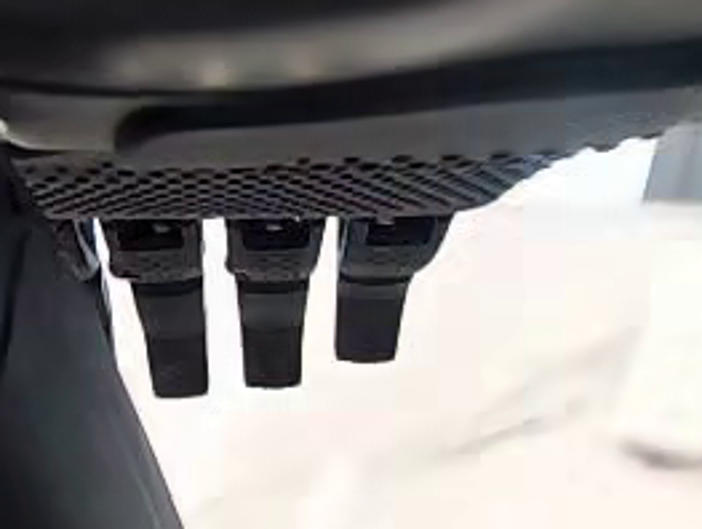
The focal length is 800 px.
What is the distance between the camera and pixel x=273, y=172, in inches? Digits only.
3.2
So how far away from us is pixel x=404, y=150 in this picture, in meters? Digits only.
0.077
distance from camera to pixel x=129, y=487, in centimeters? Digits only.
6.9
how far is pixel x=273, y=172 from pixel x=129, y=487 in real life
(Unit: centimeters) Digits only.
3.4
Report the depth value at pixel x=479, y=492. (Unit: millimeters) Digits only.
672
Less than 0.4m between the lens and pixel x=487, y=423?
no
